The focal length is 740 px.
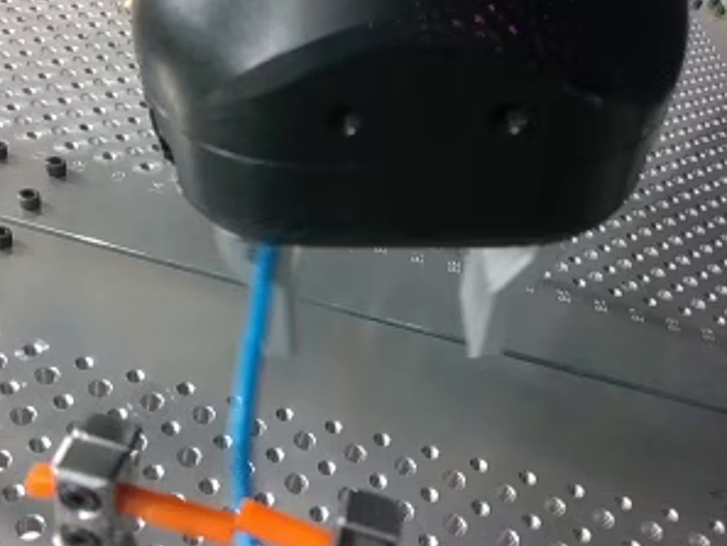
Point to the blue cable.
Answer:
(250, 388)

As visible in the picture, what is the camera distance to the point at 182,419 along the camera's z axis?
275 millimetres

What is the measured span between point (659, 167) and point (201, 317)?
374mm

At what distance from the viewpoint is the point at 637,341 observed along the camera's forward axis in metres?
0.39

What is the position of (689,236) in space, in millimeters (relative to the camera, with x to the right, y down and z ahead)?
(204, -23, 483)

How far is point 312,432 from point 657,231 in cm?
29.0

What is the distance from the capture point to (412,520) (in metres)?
0.27

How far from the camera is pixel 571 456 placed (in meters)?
0.31

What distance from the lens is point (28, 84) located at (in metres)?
0.42

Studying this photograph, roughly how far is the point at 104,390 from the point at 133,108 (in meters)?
0.21

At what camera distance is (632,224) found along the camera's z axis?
0.47 metres

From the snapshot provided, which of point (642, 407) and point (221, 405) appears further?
point (642, 407)

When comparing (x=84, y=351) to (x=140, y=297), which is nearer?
(x=84, y=351)

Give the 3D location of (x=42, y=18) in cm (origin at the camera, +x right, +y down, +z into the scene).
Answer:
(-21.0, -16.6, 48.3)

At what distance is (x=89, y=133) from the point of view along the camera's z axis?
0.40m

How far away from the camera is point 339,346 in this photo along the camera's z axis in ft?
1.07

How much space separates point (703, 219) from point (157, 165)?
35.1cm

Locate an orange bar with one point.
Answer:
[192, 510]

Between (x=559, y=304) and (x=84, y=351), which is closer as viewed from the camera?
(x=84, y=351)
